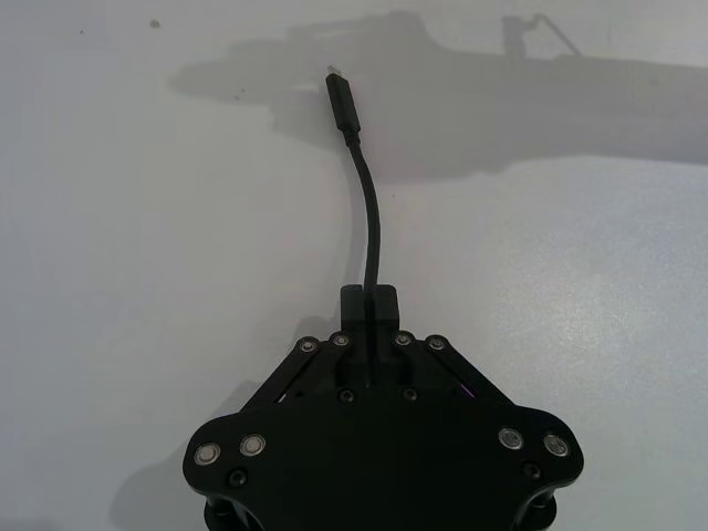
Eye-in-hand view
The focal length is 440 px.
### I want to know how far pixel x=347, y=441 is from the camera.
10.2 centimeters.

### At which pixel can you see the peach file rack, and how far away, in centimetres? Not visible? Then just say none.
none

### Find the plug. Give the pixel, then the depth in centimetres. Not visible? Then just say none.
x=337, y=87, 21.6 centimeters

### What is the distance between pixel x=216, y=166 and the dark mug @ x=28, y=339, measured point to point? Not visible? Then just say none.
none

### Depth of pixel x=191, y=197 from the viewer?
21.1 centimeters.

